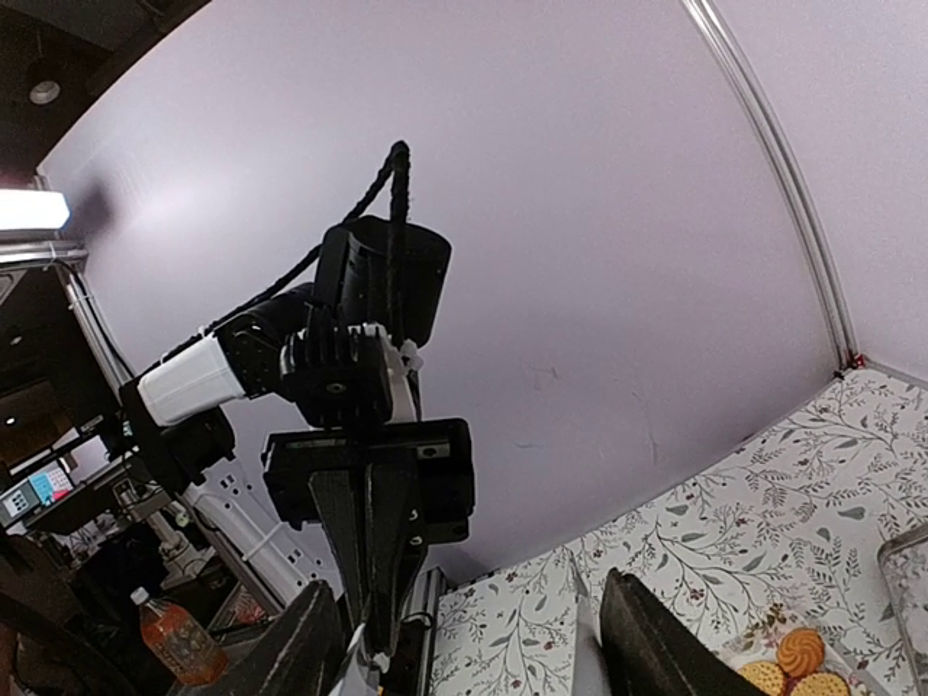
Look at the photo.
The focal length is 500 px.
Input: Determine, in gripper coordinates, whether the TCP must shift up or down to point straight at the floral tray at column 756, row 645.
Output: down
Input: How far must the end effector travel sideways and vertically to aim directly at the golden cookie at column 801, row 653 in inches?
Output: right: 10.1 inches, down: 9.5 inches
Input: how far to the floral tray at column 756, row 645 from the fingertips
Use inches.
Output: approximately 15.4 inches
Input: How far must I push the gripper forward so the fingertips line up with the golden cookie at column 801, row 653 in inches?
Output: approximately 3.1 inches
